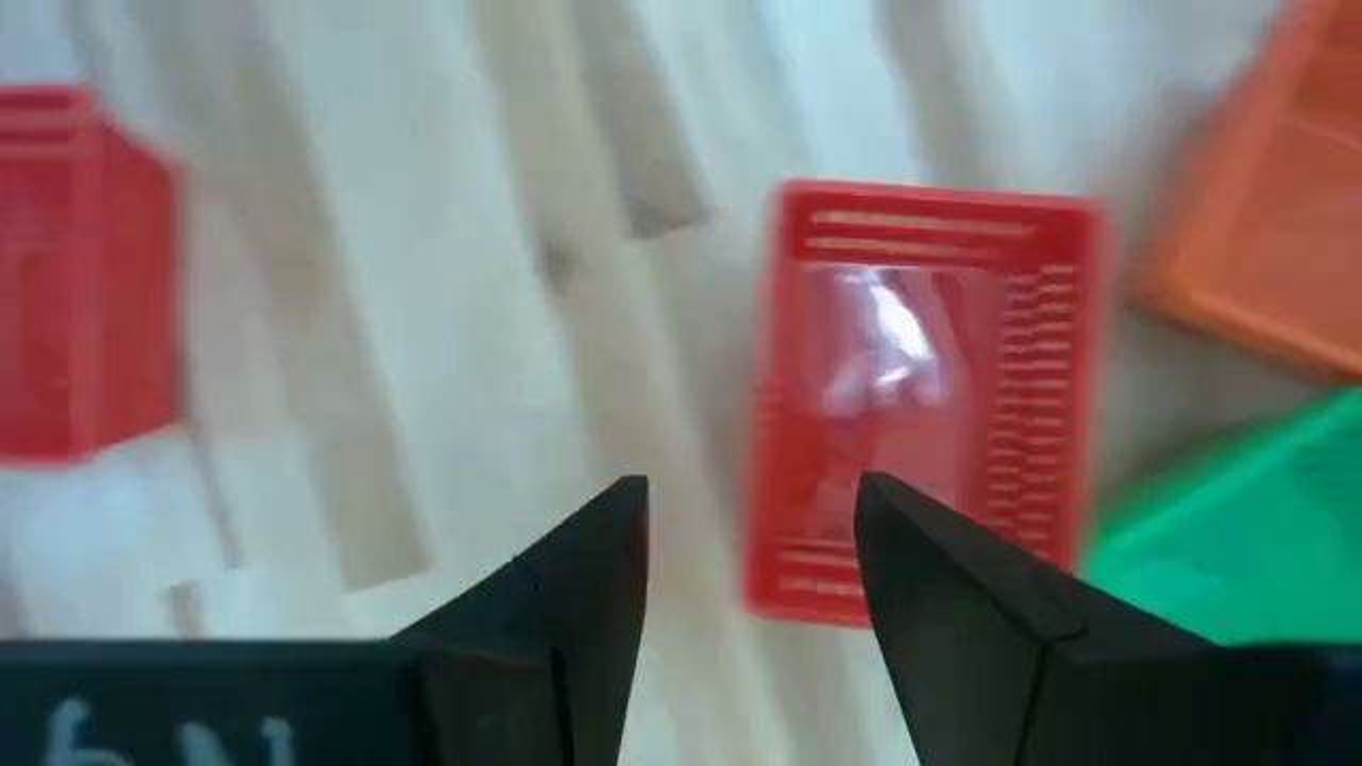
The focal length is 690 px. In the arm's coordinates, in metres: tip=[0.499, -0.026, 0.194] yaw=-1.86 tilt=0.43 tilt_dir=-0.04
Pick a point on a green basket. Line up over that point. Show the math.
Green basket: at (1226, 545)
Where the gripper would land: (757, 456)
Offset right in the image ≈ 0.202 m
Offset up in the image ≈ -0.039 m
Image right, in the arm's axes = (cos(yaw), sin(yaw)) = (cos(-1.86), sin(-1.86)) = (-0.285, -0.958)
Image up, in the arm's axes = (-sin(yaw), cos(yaw)) = (0.958, -0.285)
Move = offset right × image right + offset up × image up = 0.202 × (-0.285, -0.958) + (-0.039) × (0.958, -0.285) = (-0.095, -0.182) m
New position = tip + move = (0.499, -0.026) + (-0.095, -0.182) = (0.404, -0.208) m
Distance to move = √((-0.095)² + (-0.182)²) = 0.205 m
Already lined up (within 0.02 m)? 0.205 ≥ 0.02, so no
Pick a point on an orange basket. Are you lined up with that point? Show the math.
Orange basket: at (1256, 264)
Where the gripper would land: (757, 456)
Offset right in the image ≈ 0.212 m
Offset up in the image ≈ 0.081 m
Image right, in the arm's axes = (cos(yaw), sin(yaw)) = (cos(-1.86), sin(-1.86)) = (-0.285, -0.958)
Image up, in the arm's axes = (-sin(yaw), cos(yaw)) = (0.958, -0.285)
Move = offset right × image right + offset up × image up = 0.212 × (-0.285, -0.958) + 0.081 × (0.958, -0.285) = (0.017, -0.226) m
New position = tip + move = (0.499, -0.026) + (0.017, -0.226) = (0.516, -0.252) m
Distance to move = √(0.017² + (-0.226)²) = 0.227 m
Lined up (within 0.02 m)? 0.227 ≥ 0.02, so no
